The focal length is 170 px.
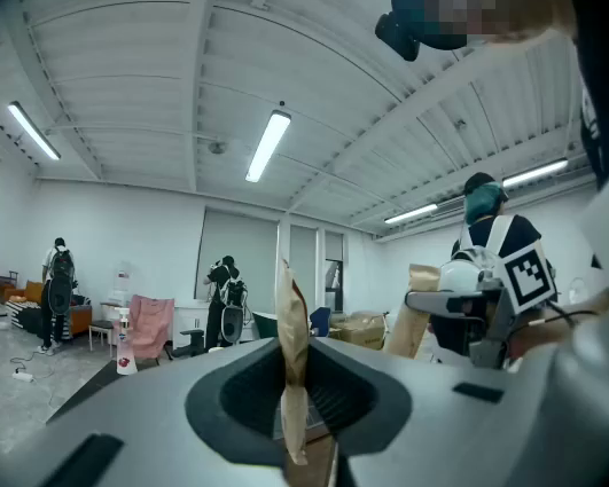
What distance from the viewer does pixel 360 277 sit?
4549 mm

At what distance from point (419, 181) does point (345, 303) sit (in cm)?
316.2

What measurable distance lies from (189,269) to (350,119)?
3.285 metres

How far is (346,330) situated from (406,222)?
3377 millimetres

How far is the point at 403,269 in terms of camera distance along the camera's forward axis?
4.411 meters

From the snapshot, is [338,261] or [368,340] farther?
[338,261]

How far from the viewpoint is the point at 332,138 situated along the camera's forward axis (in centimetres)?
199.8

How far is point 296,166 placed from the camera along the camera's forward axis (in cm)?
257.9

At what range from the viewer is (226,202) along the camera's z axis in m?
3.252

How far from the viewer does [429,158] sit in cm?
216.6

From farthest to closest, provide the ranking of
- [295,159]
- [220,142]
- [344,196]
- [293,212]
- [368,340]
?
[293,212] > [344,196] > [368,340] > [295,159] > [220,142]

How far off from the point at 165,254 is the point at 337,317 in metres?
3.240

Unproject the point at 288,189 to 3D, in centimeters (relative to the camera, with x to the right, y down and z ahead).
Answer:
(-29.9, -103.6, 322.2)

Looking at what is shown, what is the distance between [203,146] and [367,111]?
2.107 m

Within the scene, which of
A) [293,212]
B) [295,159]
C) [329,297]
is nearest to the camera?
[295,159]

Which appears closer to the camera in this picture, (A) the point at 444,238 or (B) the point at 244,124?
(B) the point at 244,124

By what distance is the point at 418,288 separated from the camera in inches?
8.88

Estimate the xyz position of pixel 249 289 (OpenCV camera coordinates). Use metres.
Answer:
(-1.085, 0.912, 3.239)

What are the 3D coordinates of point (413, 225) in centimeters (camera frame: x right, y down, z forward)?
(288.1, -49.8, 420.9)

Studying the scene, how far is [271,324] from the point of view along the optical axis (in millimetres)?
2443

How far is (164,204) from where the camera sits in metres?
2.592

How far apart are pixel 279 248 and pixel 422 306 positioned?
3536mm

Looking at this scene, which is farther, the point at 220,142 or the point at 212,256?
the point at 212,256
